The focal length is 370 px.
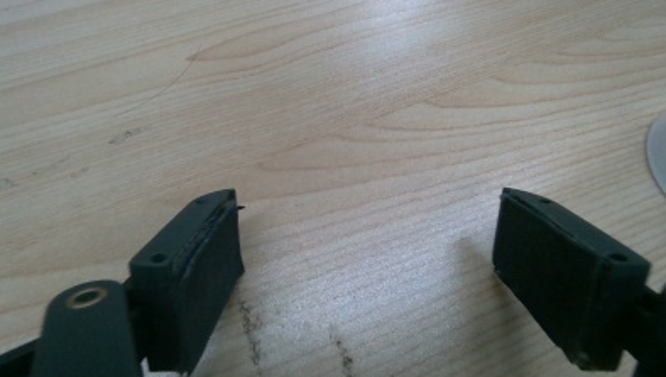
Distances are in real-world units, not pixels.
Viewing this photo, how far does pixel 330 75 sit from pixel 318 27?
2.6 centimetres

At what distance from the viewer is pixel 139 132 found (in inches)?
4.86

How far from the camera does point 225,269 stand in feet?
0.262

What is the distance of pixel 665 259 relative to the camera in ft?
0.358

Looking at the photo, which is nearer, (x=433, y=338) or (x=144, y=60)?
(x=433, y=338)

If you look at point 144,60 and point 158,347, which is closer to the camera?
point 158,347

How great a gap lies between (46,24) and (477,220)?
0.180 metres

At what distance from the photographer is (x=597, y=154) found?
0.413ft

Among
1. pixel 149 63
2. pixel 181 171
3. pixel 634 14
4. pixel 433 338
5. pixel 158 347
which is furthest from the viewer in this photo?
pixel 634 14

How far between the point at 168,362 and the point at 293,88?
99 millimetres

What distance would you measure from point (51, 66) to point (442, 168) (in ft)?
0.484

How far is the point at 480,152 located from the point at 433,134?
17 millimetres

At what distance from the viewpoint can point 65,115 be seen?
0.126m

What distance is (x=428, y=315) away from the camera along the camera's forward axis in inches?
3.93

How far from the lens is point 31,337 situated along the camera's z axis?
9.3cm

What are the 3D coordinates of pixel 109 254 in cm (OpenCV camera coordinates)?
(-6.4, 1.9, 10.4)

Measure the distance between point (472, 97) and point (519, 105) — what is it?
0.017 meters

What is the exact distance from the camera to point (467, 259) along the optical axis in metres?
0.107

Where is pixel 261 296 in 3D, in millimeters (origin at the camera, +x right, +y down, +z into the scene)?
(-20, 30, 100)

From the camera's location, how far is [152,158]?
0.119 m

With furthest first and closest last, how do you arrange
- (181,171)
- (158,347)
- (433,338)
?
(181,171) > (433,338) > (158,347)

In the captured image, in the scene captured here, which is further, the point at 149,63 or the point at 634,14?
the point at 634,14

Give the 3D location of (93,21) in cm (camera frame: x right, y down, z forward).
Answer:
(-9.8, -6.8, 14.8)
